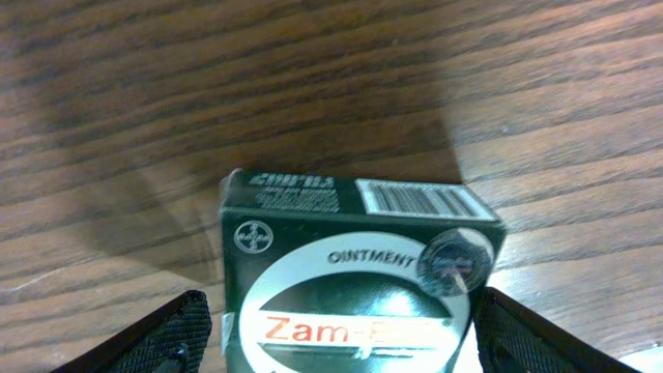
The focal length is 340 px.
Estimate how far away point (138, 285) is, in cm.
10.4
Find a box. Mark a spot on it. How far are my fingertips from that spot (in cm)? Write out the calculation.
Where the fingertips would meet: pixel (330, 306), depth ≈ 9.5 cm
Box: pixel (359, 255), depth ≈ 7.2 cm
Ahead = object depth - fingertip depth = 7.2 - 9.5 = -2.3 cm
Right of the fingertips ≈ 0.6 cm
Down from the fingertips ≈ -1.9 cm
Distance = sqrt(ahead^2 + right^2 + down^2) = sqrt((-2.3)^2 + 0.6^2 + (-1.9)^2) = 3.0 cm
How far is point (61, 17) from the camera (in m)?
0.07
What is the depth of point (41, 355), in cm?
11.4
